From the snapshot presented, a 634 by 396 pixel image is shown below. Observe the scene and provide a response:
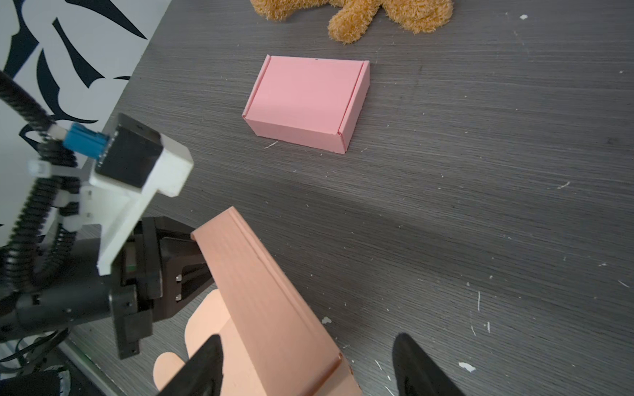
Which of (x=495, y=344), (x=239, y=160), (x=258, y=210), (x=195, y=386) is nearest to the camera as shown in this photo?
(x=195, y=386)

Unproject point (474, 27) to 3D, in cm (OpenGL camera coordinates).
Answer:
(20.6, 20.8, -33.3)

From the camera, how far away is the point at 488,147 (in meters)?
0.280

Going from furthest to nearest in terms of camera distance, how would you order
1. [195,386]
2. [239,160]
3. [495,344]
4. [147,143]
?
[239,160], [495,344], [147,143], [195,386]

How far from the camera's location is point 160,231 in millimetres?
196

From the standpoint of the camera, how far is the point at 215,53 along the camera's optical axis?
1.576ft

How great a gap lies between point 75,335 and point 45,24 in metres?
0.551

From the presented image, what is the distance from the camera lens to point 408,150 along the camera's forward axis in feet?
1.002

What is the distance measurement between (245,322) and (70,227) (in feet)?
0.401

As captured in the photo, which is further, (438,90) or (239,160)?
(239,160)

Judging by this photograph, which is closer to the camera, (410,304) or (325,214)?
(410,304)

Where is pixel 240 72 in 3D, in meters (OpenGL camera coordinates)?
(-0.139, 0.211, -0.442)

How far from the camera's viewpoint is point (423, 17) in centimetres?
33.9

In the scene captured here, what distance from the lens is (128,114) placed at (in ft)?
1.667

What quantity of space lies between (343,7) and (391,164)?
0.861 feet

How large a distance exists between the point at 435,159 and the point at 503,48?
0.159 metres

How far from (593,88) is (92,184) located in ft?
1.476

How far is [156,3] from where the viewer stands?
621mm

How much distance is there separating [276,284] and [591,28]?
0.425 meters

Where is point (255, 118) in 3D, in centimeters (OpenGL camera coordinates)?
(-8.7, 10.3, -34.0)

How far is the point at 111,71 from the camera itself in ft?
1.868

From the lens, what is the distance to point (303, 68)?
34.1 centimetres

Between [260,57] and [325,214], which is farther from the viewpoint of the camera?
[260,57]
